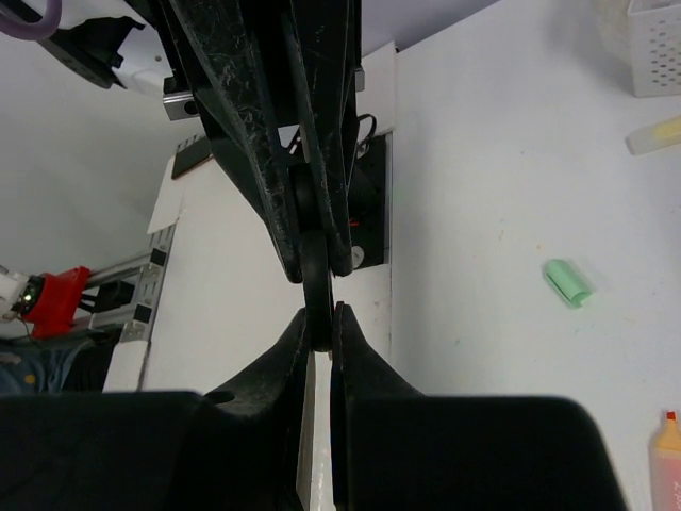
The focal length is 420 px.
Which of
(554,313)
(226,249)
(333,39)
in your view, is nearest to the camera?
(333,39)

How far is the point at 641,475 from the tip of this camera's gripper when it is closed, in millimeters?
300

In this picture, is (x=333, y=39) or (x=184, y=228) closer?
(x=333, y=39)

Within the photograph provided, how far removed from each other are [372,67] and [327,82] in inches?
23.78

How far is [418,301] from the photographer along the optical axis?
1.509ft

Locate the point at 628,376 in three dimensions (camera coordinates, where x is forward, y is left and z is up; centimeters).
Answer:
(32.6, -22.4, -9.2)

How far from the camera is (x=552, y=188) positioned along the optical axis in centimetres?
41.9

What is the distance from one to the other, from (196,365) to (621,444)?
1.784 ft

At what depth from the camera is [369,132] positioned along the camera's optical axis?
0.601m

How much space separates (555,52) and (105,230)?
4.739 feet

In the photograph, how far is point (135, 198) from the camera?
1288 millimetres

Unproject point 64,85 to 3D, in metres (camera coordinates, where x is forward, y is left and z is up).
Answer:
(0.859, 0.575, 0.357)

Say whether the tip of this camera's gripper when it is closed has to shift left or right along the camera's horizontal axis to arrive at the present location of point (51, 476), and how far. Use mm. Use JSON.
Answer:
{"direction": "left", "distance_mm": 16}

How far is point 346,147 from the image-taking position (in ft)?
0.522

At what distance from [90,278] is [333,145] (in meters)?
1.010

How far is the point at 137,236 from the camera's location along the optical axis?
148.1 cm

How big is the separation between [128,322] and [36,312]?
0.286 meters

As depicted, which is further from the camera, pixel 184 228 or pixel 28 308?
pixel 28 308

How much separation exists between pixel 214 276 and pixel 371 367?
0.651m

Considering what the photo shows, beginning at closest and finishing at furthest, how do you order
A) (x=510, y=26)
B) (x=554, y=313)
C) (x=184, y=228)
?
(x=554, y=313) → (x=510, y=26) → (x=184, y=228)

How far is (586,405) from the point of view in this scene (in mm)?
334

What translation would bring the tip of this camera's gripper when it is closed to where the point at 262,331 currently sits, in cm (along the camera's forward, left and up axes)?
(43.6, 10.6, -8.2)

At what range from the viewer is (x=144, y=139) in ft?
3.336

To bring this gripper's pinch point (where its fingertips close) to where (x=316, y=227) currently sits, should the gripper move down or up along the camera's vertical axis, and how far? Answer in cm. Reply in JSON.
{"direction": "up", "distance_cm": 2.8}

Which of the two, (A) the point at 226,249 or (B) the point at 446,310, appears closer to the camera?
(B) the point at 446,310

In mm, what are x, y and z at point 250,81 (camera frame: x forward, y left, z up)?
(112, 24, 47)

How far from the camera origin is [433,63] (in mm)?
589
